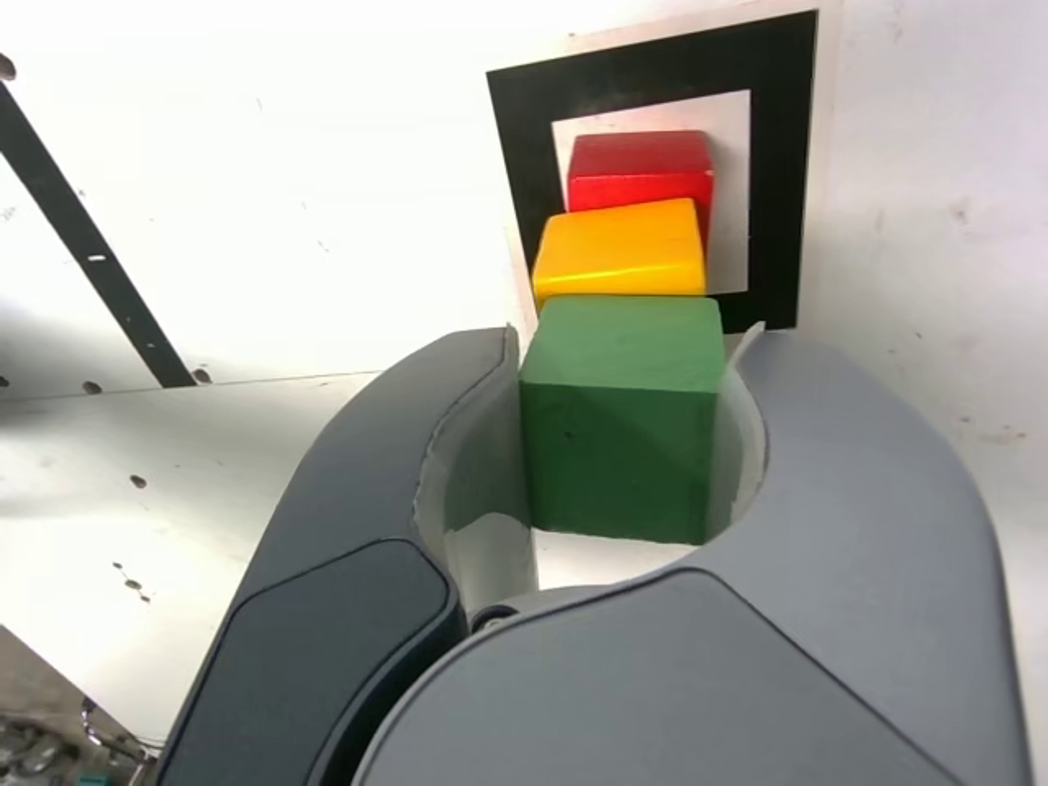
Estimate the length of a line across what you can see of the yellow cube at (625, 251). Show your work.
Actual size ≈ 4.1 cm
Edge pixels: (537, 258), (704, 246)
Apparent size = √((704 − 537)² + (258 − 246)²) = 167 px
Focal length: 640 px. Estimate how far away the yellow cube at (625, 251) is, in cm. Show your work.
Distance = focal length × actual size / apparent size = 640 × 4.1 / 167 = 15.7 cm
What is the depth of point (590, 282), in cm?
15.1
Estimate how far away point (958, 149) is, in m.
0.195
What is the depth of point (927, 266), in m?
0.219
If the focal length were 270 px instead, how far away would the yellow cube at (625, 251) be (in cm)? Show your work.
Distance = focal length × actual size / apparent size = 270 × 4.1 / 167 = 6.6 cm
